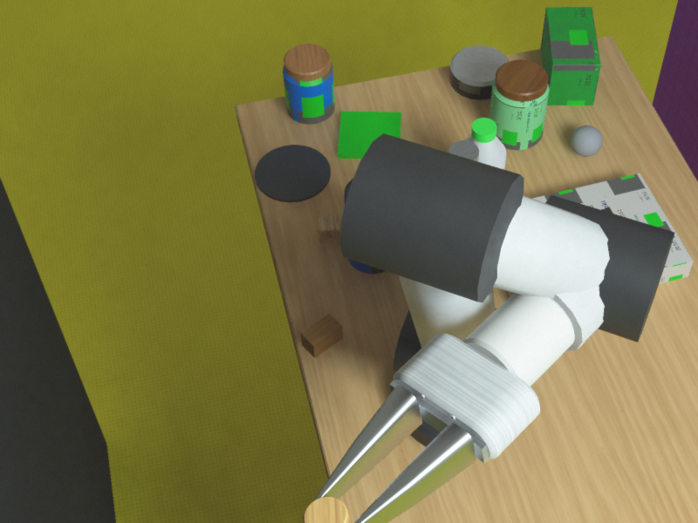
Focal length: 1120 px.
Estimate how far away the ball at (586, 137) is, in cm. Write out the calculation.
True size: about 4.0 cm
Edge pixels: (586, 125), (586, 156)
Apparent size = 156 - 125 = 31 px
Depth = focal length * true size / apparent size = 1120 * 4.0 / 31 = 144.5 cm
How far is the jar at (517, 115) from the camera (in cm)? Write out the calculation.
True size: about 11.8 cm
Edge pixels: (514, 149), (523, 60)
Apparent size = sqrt((523 - 514)^2 + (149 - 60)^2) = 89 px
Depth = focal length * true size / apparent size = 1120 * 11.8 / 89 = 148.5 cm
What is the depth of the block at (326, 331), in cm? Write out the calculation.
True size: about 4.9 cm
Edge pixels: (304, 347), (339, 323)
Apparent size = sqrt((339 - 304)^2 + (347 - 323)^2) = 42 px
Depth = focal length * true size / apparent size = 1120 * 4.9 / 42 = 130.7 cm
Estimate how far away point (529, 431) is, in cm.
126.1
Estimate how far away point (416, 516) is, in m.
1.201
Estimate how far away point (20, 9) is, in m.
3.077
